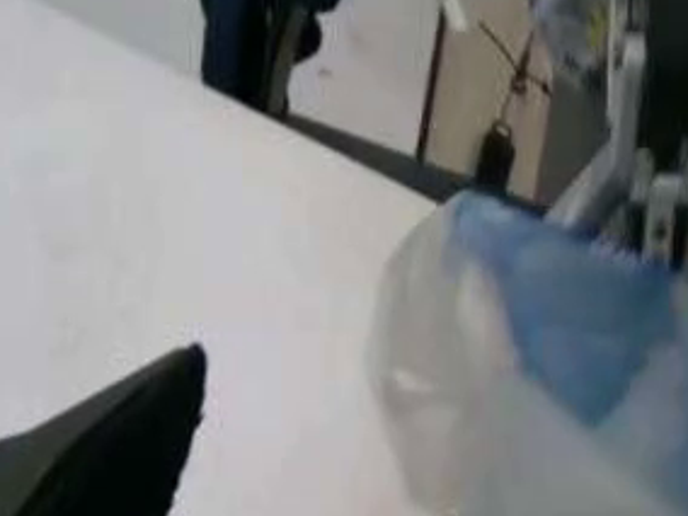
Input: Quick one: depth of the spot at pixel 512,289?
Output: 18.6 centimeters
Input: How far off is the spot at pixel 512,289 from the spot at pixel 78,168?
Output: 54.5 centimeters
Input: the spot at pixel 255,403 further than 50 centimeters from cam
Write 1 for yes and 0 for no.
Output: 1
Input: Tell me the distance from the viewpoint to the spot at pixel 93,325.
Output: 59.8 centimeters
